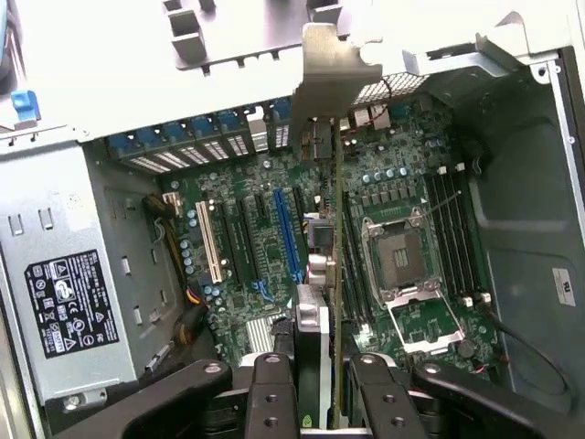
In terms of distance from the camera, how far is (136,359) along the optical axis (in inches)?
9.75

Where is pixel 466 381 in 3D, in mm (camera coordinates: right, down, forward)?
(47, 42, 95)

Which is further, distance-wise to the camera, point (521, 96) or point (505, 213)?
point (505, 213)

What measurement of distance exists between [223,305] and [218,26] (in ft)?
1.010

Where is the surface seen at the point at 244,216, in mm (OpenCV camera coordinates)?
(-49, -8, 380)

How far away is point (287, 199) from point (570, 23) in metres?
0.267

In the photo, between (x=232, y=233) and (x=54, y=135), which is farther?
(x=232, y=233)

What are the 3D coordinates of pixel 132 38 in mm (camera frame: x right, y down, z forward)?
(-179, -208, 400)

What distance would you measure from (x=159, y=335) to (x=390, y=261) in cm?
24.2

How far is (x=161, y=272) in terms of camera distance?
0.337 metres

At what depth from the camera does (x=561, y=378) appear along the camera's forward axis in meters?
0.311

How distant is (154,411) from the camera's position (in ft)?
0.269

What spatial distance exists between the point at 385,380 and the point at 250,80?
203mm

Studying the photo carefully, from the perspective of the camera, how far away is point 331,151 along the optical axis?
13.4 cm

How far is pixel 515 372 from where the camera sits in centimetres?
38.5

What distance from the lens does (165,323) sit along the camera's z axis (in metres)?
0.317

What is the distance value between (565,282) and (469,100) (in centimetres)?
17.3

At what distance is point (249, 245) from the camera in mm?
379

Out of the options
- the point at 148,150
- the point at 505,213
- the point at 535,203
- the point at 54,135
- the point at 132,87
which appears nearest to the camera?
the point at 54,135

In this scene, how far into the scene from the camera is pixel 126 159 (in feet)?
0.931

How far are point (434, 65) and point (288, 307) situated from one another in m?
0.265

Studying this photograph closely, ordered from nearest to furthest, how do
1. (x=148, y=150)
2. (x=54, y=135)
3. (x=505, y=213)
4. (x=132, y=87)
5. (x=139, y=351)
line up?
1. (x=54, y=135)
2. (x=139, y=351)
3. (x=148, y=150)
4. (x=505, y=213)
5. (x=132, y=87)

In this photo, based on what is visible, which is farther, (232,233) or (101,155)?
(232,233)
